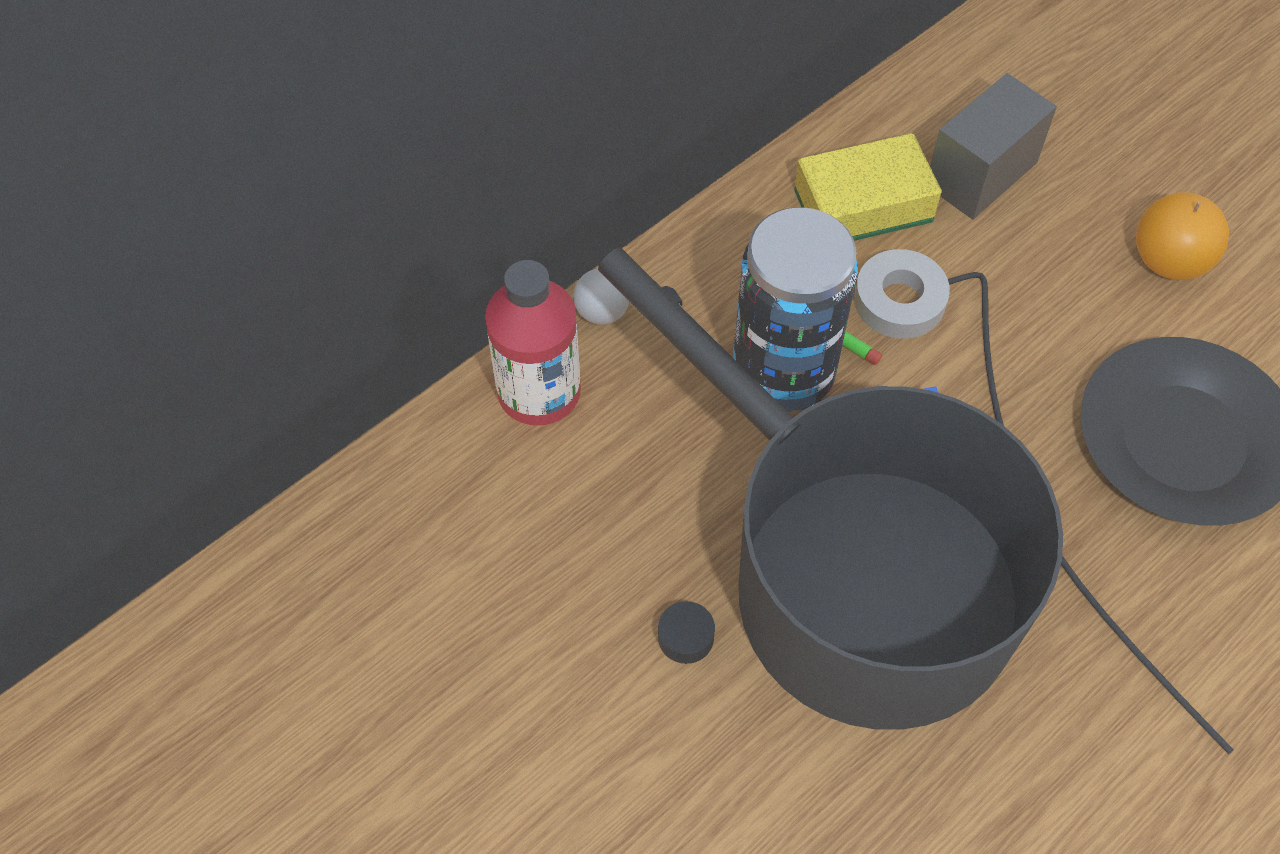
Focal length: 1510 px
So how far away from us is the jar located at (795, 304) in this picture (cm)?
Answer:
Approximately 100.7 cm.
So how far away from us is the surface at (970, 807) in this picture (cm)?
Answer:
Approximately 97.7 cm.
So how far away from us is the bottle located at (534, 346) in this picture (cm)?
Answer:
Approximately 103.2 cm.
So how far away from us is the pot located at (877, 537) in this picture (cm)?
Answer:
Approximately 106.9 cm.
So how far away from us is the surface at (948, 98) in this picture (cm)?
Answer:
Approximately 128.0 cm.
